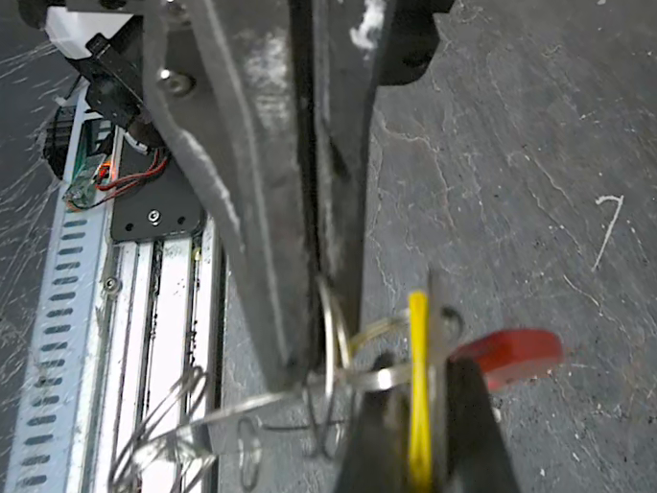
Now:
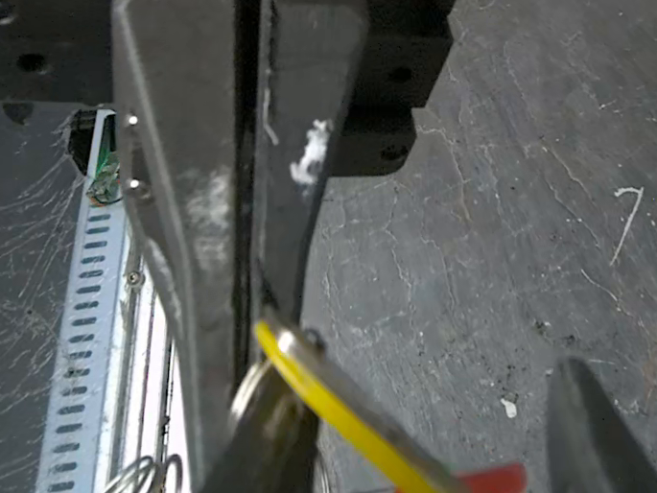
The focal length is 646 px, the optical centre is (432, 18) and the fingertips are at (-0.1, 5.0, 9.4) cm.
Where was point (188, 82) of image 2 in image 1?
out of view
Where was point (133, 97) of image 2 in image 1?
out of view
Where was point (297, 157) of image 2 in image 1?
[356, 23]
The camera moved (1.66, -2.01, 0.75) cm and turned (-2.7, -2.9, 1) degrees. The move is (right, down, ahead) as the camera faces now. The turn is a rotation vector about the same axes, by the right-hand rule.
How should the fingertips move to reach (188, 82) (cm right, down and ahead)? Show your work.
Match in image 1: out of view, so can't triangulate
Estimated depth: about 11.1 cm
Right of the camera = (x - centre x) * depth / focal length = (188 - 432) * 11.1 / 646 = -4.2 cm
Down from the camera = (y - centre y) * depth / focal length = (82 - 18) * 11.1 / 646 = 1.1 cm
From the fingertips = (right, down, depth) - fingertips = (-4.2, 1.1, 11.1) - (-0.1, 5.0, 9.4) = (-4.1, -3.9, 1.7) cm
Between the fingers? no
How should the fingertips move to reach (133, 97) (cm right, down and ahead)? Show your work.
Match in image 1: out of view, so can't triangulate
Estimated depth: about 11.1 cm
Right of the camera = (x - centre x) * depth / focal length = (133 - 432) * 11.1 / 646 = -5.1 cm
Down from the camera = (y - centre y) * depth / focal length = (97 - 18) * 11.1 / 646 = 1.4 cm
From the fingertips = (right, down, depth) - fingertips = (-5.1, 1.4, 11.1) - (-0.1, 5.0, 9.4) = (-5.0, -3.6, 1.7) cm
Between the fingers? no
